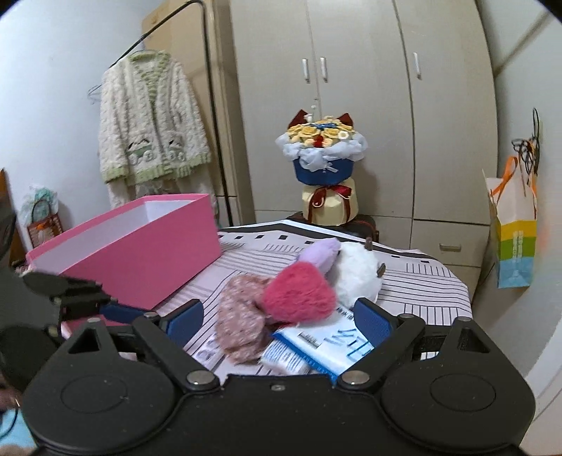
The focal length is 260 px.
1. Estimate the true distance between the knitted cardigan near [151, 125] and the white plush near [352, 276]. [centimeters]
112.2
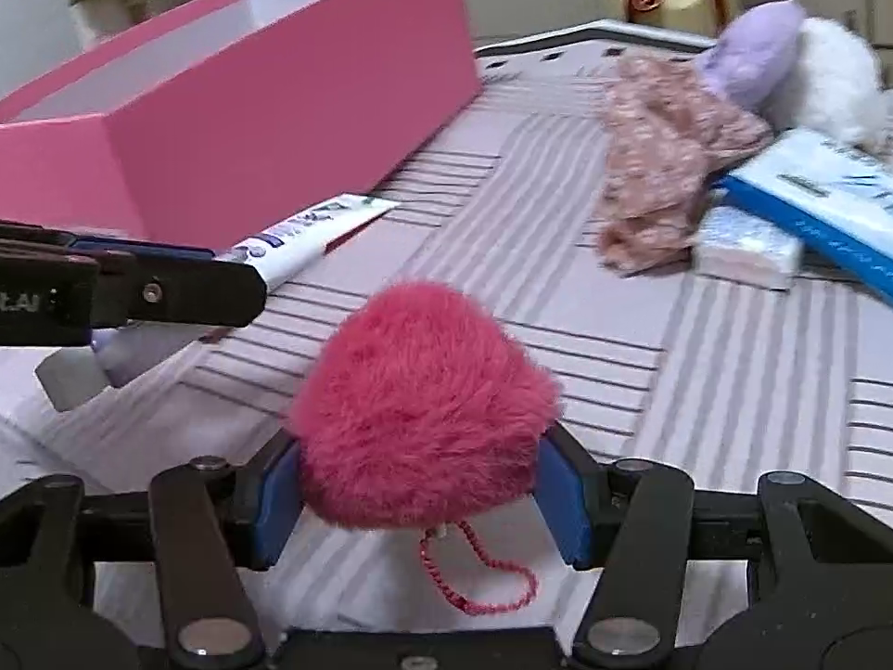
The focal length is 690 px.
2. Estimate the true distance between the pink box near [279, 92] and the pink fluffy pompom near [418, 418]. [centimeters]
22.2
